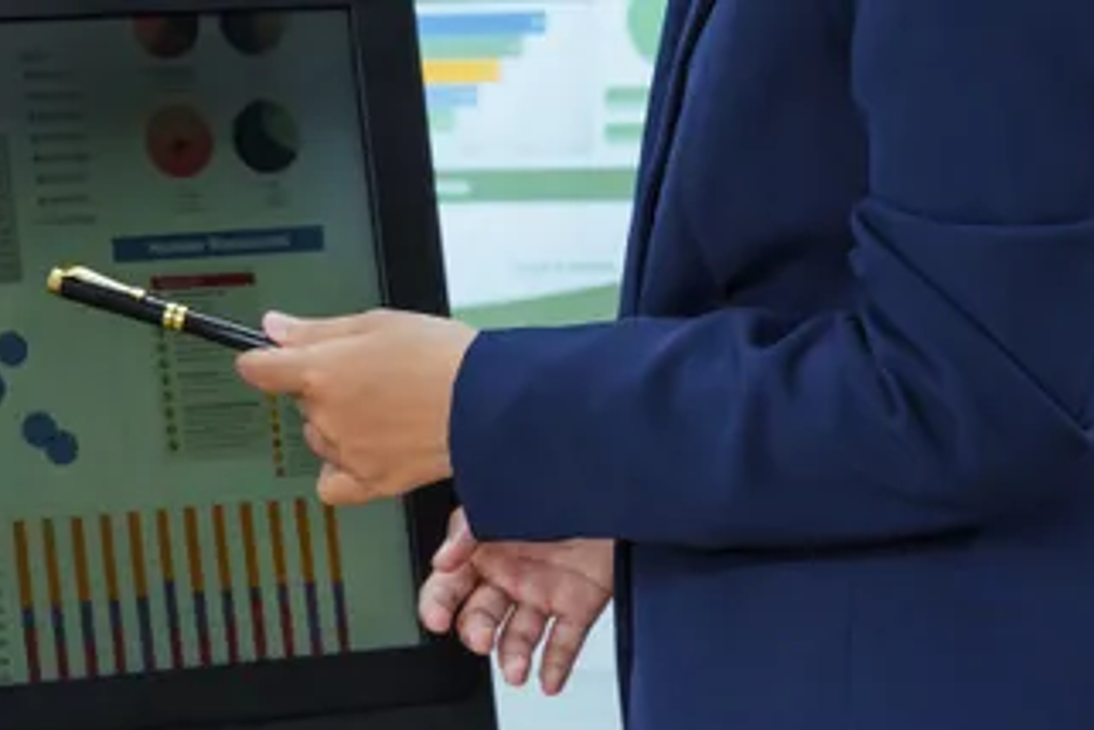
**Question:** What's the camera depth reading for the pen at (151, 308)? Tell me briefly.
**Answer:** I'd say 1.4 metres.

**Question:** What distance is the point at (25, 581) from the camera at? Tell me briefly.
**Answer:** That's 1.5 metres.

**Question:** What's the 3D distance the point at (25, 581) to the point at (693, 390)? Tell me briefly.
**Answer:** approx 0.3 metres

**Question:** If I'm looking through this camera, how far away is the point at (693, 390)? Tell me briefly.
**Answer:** Its depth is about 1.3 metres.

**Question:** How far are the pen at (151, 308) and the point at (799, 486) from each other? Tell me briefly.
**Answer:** I get 0.3 metres.

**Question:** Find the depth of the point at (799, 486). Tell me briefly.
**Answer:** 1.3 metres from the camera.

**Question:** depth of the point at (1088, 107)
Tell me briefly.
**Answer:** 1.2 metres or so.

